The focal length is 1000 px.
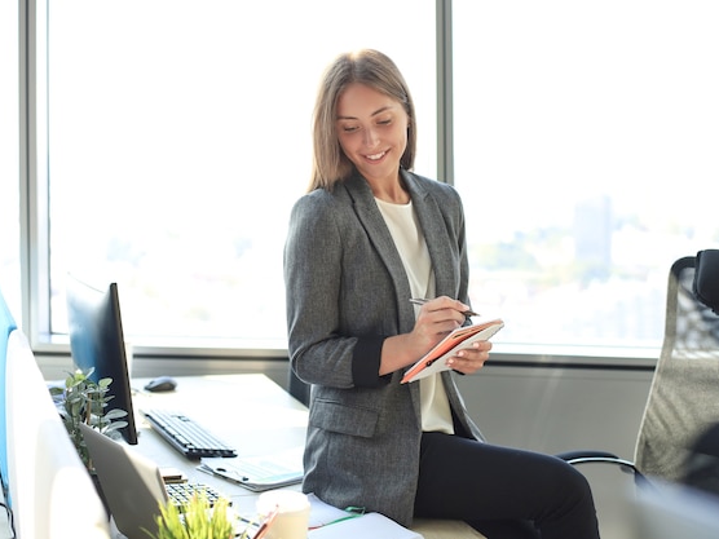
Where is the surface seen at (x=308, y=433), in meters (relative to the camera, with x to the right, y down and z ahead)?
(-0.11, 0.35, 2.12)

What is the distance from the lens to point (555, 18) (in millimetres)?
3378

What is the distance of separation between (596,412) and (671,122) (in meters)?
1.00

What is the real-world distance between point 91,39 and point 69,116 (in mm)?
286

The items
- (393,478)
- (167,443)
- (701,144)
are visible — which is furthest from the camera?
(701,144)

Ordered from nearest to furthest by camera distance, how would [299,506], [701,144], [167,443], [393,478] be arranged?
[299,506], [393,478], [167,443], [701,144]

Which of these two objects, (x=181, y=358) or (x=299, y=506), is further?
(x=181, y=358)

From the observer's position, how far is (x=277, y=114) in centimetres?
354

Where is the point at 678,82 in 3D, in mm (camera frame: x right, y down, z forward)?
(1060, -623, 3312)

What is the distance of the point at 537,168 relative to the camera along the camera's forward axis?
343 centimetres

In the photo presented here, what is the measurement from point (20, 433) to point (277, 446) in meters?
1.11

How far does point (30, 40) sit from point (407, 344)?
2155 mm

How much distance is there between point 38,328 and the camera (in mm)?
3513

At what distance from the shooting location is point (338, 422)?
204cm

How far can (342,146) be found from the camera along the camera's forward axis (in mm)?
2172

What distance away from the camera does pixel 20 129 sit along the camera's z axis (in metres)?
3.46

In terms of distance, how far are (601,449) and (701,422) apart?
1.02 metres

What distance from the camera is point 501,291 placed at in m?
3.50

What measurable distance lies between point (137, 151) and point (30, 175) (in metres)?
0.37

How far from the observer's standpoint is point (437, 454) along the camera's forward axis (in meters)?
2.04

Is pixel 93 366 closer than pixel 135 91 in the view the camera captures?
Yes

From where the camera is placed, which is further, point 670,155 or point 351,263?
point 670,155

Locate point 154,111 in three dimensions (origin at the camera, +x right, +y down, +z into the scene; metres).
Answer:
(-0.73, -0.56, 3.55)
